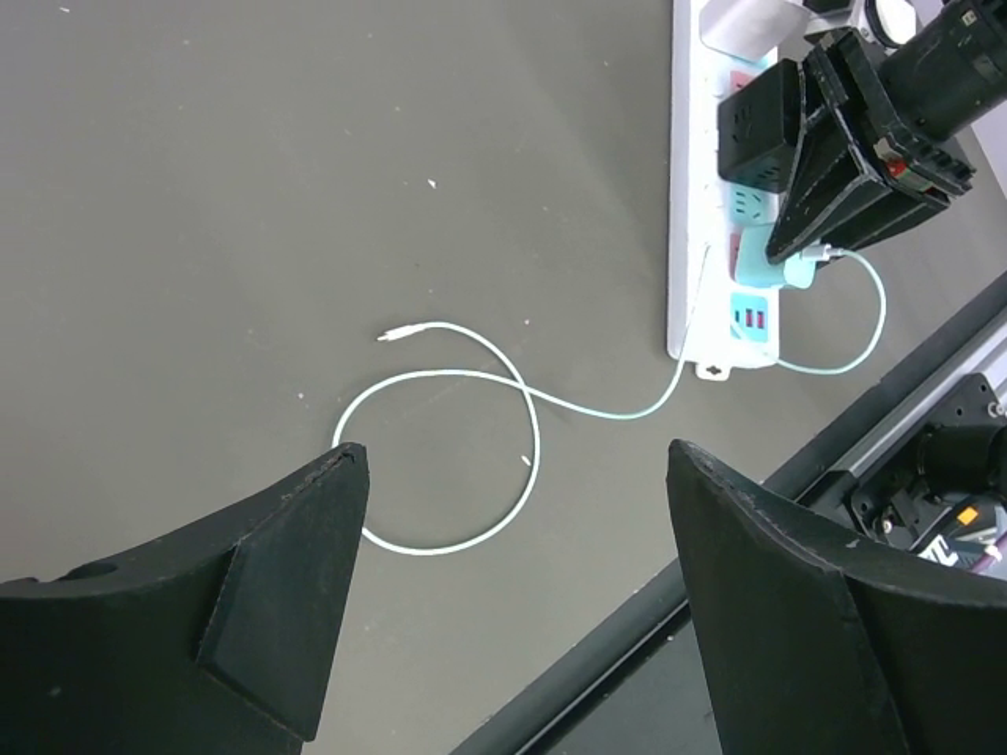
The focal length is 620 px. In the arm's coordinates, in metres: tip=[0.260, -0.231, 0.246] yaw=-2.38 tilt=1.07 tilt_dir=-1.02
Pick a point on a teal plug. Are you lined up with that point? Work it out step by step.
Teal plug: pixel (796, 268)
Going straight down, the gripper lands at: (384, 469)
Offset right in the image ≈ 0.246 m
Offset up in the image ≈ 0.125 m
Image right, in the arm's axes = (cos(yaw), sin(yaw)) = (cos(-2.38), sin(-2.38)) = (-0.724, -0.690)
Image up, in the arm's axes = (-sin(yaw), cos(yaw)) = (0.690, -0.724)
Move = offset right × image right + offset up × image up = 0.246 × (-0.724, -0.690) + 0.125 × (0.690, -0.724) = (-0.092, -0.260) m
New position = tip + move = (0.260, -0.231) + (-0.092, -0.260) = (0.168, -0.491) m
Length of the move = √((-0.092)² + (-0.260)²) = 0.276 m
Lined up (within 0.02 m)? 0.276 ≥ 0.02, so no
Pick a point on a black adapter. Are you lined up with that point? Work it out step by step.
Black adapter: pixel (756, 134)
Going straight down, the gripper lands at: (384, 469)
Offset right in the image ≈ 0.225 m
Offset up in the image ≈ 0.215 m
Image right, in the arm's axes = (cos(yaw), sin(yaw)) = (cos(-2.38), sin(-2.38)) = (-0.724, -0.690)
Image up, in the arm's axes = (-sin(yaw), cos(yaw)) = (0.690, -0.724)
Move = offset right × image right + offset up × image up = 0.225 × (-0.724, -0.690) + 0.215 × (0.690, -0.724) = (-0.015, -0.311) m
New position = tip + move = (0.260, -0.231) + (-0.015, -0.311) = (0.245, -0.542) m
Length of the move = √((-0.015)² + (-0.311)²) = 0.311 m
Lined up (within 0.02 m)? 0.311 ≥ 0.02, so no
